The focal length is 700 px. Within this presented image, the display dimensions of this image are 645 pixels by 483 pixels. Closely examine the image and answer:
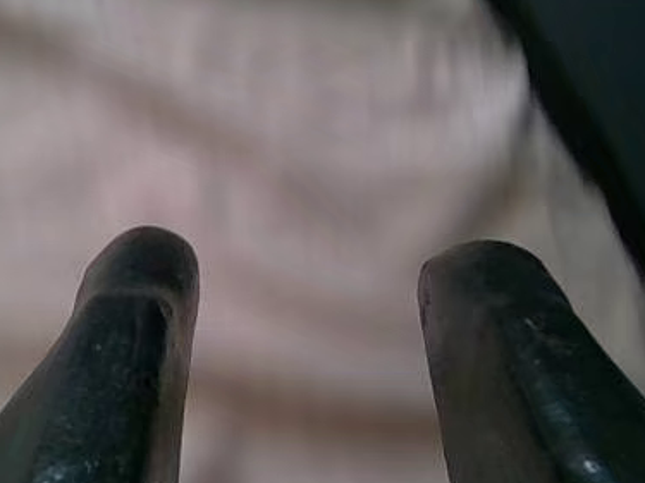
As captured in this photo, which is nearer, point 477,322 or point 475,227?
point 477,322

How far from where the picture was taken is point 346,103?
35.4 centimetres

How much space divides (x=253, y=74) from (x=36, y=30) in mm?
106

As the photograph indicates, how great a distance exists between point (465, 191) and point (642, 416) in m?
0.29

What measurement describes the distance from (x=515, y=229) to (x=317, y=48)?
0.452 feet

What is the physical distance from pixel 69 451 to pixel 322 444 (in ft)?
0.67

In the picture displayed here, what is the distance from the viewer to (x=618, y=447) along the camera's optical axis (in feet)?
0.20

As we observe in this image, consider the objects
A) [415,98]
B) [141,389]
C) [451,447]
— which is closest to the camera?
[141,389]

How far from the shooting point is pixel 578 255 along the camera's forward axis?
34.8 centimetres

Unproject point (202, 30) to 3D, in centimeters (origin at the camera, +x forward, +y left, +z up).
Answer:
(34.9, 6.2, 10.8)

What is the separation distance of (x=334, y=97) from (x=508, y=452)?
0.982 ft

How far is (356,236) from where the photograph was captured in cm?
31.1

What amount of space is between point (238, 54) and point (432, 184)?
11.7 cm

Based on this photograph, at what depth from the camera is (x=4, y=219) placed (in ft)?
0.86

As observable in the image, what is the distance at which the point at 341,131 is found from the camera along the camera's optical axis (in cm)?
34.4

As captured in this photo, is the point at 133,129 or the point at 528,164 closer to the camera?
the point at 133,129

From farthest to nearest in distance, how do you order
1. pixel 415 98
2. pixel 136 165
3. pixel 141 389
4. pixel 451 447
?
pixel 415 98 → pixel 136 165 → pixel 451 447 → pixel 141 389

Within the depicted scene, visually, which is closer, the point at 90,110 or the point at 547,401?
the point at 547,401

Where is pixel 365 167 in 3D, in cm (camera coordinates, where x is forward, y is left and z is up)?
(33.5, -2.0, 3.5)

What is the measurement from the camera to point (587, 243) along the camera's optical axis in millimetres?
357

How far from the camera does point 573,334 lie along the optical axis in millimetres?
74

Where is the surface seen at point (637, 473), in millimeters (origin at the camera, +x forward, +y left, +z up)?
(60, -26, -19)

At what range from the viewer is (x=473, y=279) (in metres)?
0.09
